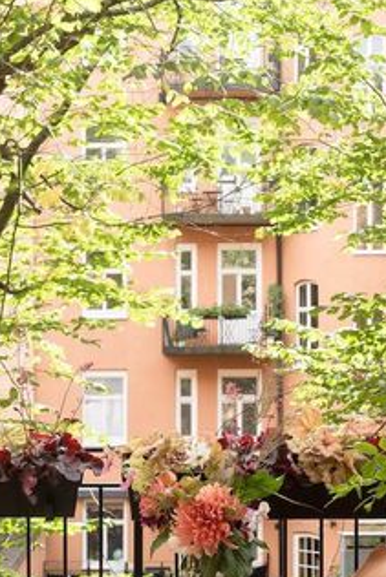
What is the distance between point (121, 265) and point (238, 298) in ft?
33.6

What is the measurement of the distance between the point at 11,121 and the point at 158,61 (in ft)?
3.02

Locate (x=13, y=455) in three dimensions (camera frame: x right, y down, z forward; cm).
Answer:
(-52, 48, 379)

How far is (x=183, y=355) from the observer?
19.4 m

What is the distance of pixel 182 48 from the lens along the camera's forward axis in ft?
25.5

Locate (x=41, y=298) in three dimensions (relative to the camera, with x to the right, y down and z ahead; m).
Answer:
(-1.05, 0.07, 9.15)

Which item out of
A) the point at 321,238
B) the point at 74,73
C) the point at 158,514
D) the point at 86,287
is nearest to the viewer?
the point at 158,514

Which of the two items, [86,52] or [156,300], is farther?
[156,300]

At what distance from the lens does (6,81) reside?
728 centimetres

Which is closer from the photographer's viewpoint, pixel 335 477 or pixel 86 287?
pixel 335 477

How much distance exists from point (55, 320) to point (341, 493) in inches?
224

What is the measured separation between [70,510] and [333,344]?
205 inches

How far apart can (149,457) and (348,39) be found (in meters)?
5.81

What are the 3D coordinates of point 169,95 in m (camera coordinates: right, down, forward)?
(-0.13, -1.04, 7.35)

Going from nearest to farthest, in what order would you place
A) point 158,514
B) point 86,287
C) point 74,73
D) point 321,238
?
point 158,514 < point 74,73 < point 86,287 < point 321,238

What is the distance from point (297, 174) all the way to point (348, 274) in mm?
9519

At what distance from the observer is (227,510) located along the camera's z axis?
3450 millimetres

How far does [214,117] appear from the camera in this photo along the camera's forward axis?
8.67m

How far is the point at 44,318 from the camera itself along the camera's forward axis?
8.97 m

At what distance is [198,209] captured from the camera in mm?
9359

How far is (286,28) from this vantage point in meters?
8.72

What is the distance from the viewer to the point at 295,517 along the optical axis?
12.9ft

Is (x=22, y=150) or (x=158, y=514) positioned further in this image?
(x=22, y=150)
